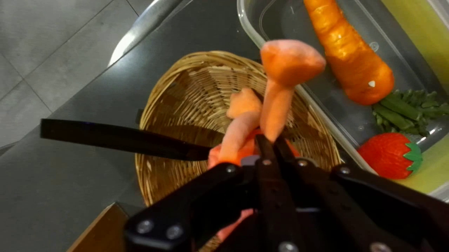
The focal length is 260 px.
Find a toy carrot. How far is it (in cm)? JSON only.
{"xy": [350, 66], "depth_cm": 21.5}
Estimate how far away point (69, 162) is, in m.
0.296
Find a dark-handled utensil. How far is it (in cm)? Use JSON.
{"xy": [122, 138], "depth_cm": 20.6}
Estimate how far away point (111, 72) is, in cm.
26.7
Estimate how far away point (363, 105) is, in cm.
23.1
